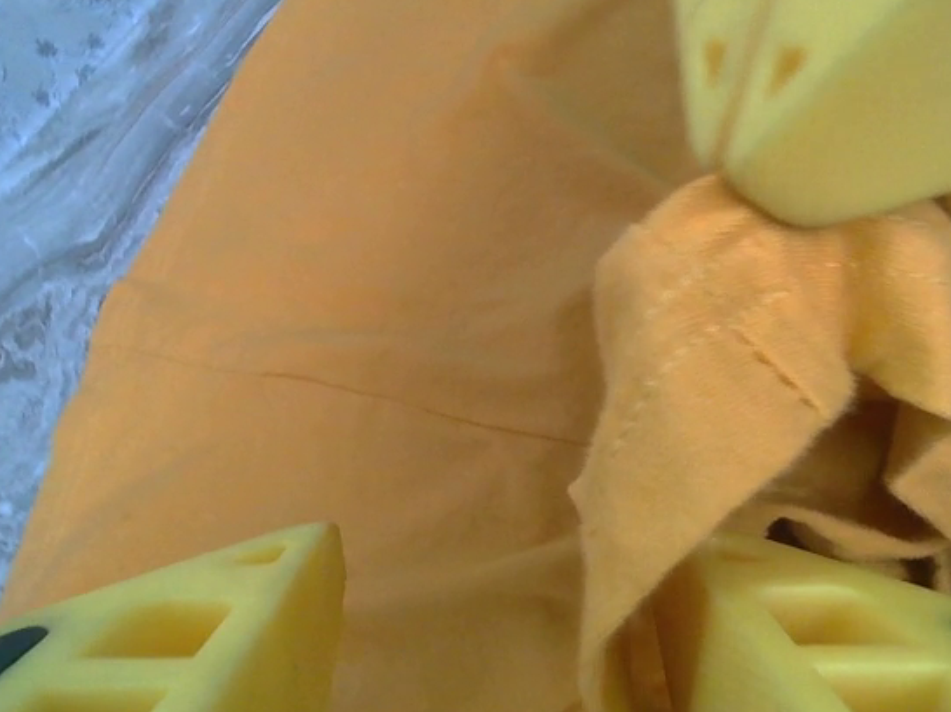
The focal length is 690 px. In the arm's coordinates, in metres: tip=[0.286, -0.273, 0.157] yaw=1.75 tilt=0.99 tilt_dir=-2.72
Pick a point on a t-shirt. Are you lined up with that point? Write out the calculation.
T-shirt: at (685, 371)
Where the gripper would land, going straight down: (646, 622)
Offset right in the image ≈ 0.030 m
Offset up in the image ≈ 0.013 m
Image right, in the arm's axes = (cos(yaw), sin(yaw)) = (cos(1.75), sin(1.75)) = (-0.178, 0.984)
Image up, in the arm's axes = (-sin(yaw), cos(yaw)) = (-0.984, -0.178)
Move = offset right × image right + offset up × image up = 0.030 × (-0.178, 0.984) + 0.013 × (-0.984, -0.178) = (-0.018, 0.027) m
Target = tip + move = (0.286, -0.273) + (-0.018, 0.027) = (0.268, -0.246) m
Length of the move = √((-0.018)² + 0.027²) = 0.032 m
Lined up (within 0.02 m)? 0.032 ≥ 0.02, so no
